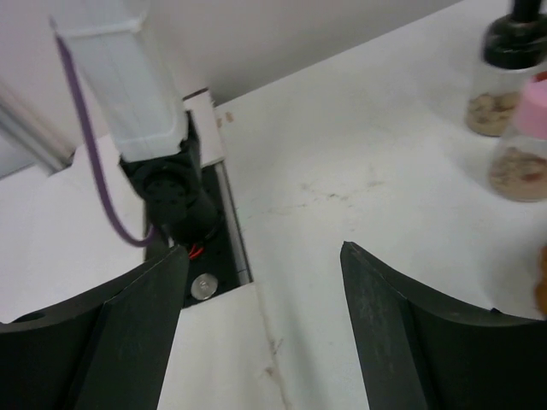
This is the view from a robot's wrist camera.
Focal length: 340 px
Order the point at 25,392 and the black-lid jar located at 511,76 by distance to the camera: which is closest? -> the point at 25,392
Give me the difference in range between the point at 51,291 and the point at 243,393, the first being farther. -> 14 cm
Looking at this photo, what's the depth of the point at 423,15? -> 60 cm
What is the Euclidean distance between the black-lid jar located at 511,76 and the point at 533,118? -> 8 cm
